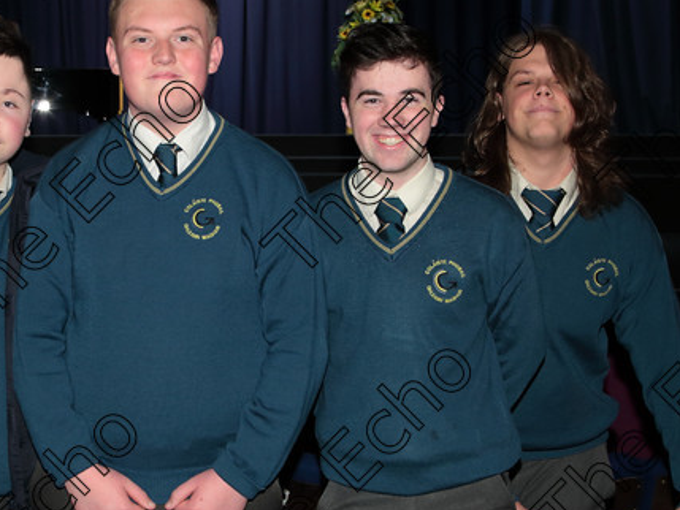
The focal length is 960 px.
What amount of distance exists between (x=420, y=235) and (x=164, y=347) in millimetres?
451

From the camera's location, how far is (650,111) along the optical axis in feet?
21.9

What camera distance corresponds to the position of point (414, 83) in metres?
1.59

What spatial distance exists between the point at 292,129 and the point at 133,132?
24.5 ft

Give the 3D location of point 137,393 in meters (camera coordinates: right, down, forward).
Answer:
(-0.30, 0.21, 1.43)

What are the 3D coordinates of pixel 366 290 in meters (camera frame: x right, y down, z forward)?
(0.04, 0.06, 1.56)

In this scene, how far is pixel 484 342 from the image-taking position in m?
1.58

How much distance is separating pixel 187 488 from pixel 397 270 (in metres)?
0.47

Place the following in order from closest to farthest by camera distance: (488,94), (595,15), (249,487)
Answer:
1. (249,487)
2. (488,94)
3. (595,15)

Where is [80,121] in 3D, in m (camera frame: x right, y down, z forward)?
(-2.10, -1.09, 7.58)

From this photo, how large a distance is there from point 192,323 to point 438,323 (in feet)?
1.27

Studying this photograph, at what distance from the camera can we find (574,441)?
1.83m

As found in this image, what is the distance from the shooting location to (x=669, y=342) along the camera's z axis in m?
1.84

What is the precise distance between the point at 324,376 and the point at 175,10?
63 centimetres

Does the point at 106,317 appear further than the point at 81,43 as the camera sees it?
No

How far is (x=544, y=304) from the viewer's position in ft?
5.92

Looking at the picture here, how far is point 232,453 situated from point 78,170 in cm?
50

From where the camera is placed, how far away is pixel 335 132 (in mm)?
8807

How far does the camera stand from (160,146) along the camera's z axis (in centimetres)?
150

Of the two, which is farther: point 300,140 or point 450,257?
point 300,140

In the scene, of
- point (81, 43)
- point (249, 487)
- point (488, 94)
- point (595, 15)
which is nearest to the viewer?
point (249, 487)

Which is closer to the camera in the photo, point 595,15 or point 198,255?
point 198,255

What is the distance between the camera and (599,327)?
1.85 m
